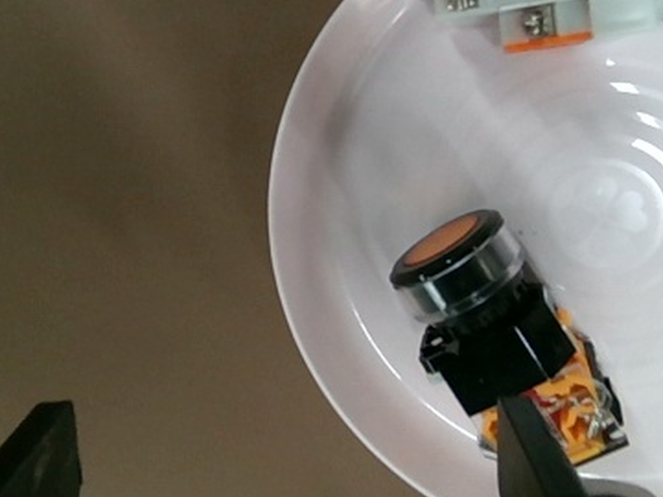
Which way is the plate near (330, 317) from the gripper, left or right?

Pretty sure it's right.

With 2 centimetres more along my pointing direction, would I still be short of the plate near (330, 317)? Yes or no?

Yes.

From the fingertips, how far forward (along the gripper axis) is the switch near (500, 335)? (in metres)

The switch near (500, 335): 0.019 metres.

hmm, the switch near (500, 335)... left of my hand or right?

The switch near (500, 335)? right.

